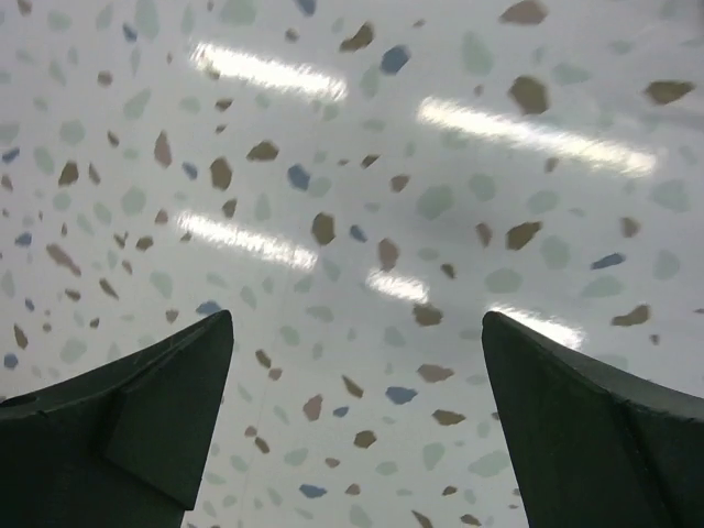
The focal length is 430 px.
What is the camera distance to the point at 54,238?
297 millimetres

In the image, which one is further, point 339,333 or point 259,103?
point 339,333

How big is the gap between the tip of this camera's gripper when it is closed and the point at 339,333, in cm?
12.2

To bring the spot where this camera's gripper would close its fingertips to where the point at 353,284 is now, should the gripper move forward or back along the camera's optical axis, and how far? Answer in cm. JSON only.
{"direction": "forward", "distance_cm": 11.0}

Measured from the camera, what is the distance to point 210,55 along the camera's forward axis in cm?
24.4

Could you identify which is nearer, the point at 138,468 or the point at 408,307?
the point at 138,468

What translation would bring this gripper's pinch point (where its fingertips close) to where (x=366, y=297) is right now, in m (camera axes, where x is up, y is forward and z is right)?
(0.002, 0.110, 0.005)

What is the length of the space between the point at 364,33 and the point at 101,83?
165 mm

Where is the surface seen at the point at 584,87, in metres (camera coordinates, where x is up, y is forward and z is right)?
(0.089, 0.209, 0.109)

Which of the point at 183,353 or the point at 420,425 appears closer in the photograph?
the point at 183,353

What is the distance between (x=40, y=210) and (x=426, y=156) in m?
0.26

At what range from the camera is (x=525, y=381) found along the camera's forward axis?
0.11 m

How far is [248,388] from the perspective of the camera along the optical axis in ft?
0.96

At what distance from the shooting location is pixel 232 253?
10.66 inches

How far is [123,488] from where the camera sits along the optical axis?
0.08 meters

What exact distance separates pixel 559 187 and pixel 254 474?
27.6 centimetres

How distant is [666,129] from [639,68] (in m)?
0.03

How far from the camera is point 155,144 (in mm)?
264

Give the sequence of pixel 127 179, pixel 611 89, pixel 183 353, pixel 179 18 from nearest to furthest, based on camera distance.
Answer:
pixel 183 353, pixel 611 89, pixel 179 18, pixel 127 179

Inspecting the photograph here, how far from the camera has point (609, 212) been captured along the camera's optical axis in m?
0.22

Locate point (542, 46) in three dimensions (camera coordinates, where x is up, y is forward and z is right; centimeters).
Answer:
(10.9, 20.8, 8.9)

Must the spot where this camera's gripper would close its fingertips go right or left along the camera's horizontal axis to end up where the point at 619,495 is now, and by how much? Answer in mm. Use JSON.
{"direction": "right", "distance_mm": 45}

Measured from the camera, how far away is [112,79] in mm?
260

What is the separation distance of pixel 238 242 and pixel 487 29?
0.594 feet

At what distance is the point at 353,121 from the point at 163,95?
118 mm

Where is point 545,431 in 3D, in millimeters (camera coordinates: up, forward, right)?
(-37, 100, 43)

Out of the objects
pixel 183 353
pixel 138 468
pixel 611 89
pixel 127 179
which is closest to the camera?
pixel 138 468
